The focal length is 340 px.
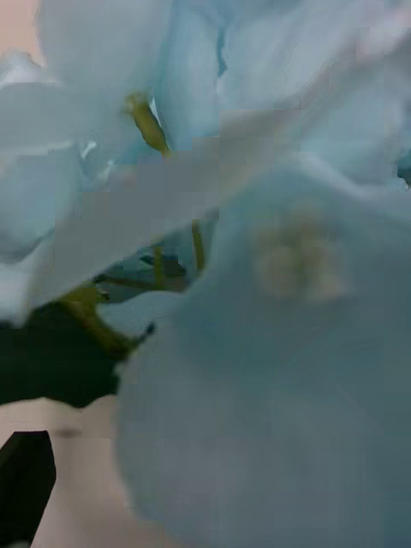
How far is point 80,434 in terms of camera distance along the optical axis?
0.388 feet

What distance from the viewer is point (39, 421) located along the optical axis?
117 millimetres

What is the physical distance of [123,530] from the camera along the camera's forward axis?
0.119 metres
